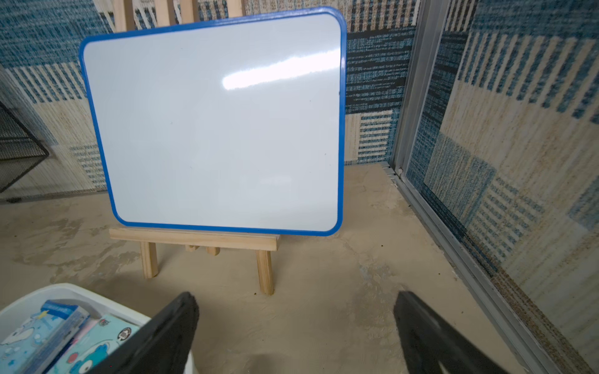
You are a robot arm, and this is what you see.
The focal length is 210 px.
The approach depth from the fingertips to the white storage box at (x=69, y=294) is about 9.8 cm.
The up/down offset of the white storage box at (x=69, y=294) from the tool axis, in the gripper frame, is 12.4 cm down.
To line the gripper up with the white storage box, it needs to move 26.0 cm left.
